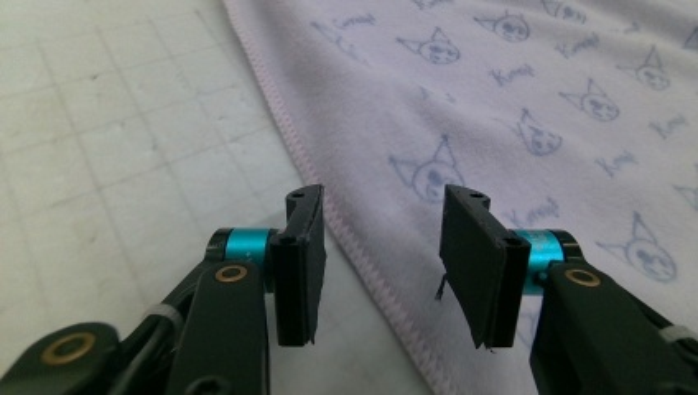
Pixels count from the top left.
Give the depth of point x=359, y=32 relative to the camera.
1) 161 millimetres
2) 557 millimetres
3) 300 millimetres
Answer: 1) 161 millimetres
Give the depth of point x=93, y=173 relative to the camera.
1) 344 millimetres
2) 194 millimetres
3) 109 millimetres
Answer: 3) 109 millimetres
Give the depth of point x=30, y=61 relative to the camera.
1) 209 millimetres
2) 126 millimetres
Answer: 2) 126 millimetres
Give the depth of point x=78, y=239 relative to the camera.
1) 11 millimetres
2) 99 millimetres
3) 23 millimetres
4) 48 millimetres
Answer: 2) 99 millimetres
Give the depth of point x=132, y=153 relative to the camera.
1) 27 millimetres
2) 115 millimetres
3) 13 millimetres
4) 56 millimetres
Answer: 2) 115 millimetres
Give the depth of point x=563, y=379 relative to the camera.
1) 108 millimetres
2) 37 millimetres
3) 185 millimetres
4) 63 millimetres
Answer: 4) 63 millimetres
